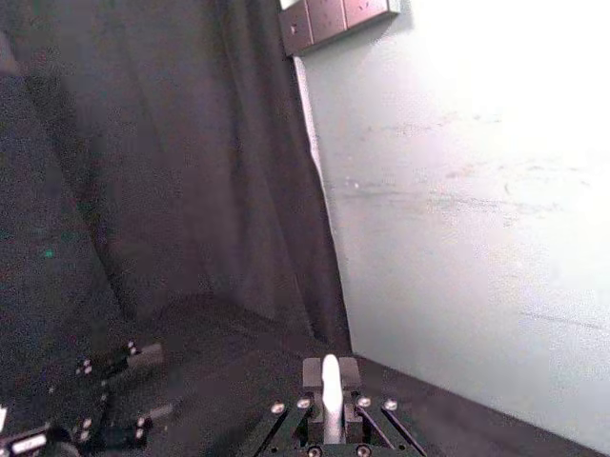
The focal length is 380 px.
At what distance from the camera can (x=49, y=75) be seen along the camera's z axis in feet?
2.14

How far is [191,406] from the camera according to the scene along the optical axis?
0.49 meters

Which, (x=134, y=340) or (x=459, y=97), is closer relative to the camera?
(x=459, y=97)

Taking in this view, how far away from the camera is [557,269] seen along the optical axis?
1.923ft

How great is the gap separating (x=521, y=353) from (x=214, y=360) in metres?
0.54

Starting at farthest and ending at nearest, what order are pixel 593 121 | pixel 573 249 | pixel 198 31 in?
1. pixel 198 31
2. pixel 573 249
3. pixel 593 121

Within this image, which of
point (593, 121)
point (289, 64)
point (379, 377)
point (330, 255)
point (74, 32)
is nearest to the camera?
point (379, 377)

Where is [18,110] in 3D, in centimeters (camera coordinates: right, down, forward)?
(-48.5, -20.1, 63.1)

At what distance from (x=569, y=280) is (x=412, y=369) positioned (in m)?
0.42

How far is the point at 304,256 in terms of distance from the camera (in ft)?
2.98

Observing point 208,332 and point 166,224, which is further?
point 166,224

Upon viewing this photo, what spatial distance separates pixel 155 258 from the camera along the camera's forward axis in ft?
2.66

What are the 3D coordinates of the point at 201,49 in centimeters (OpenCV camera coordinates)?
(-21.1, -36.9, 76.6)

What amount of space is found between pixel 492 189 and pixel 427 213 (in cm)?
13.1

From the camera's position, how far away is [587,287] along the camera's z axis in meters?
0.56

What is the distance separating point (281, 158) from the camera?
85.9 centimetres

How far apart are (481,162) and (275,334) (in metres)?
0.44

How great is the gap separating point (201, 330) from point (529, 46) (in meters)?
0.69

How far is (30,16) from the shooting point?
2.059 ft

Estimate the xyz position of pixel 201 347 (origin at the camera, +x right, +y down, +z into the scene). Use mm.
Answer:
(-172, 198, 627)

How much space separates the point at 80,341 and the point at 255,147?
21.18 inches

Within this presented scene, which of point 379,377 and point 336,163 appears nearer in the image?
point 379,377

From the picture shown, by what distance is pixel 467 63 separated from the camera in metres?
0.59
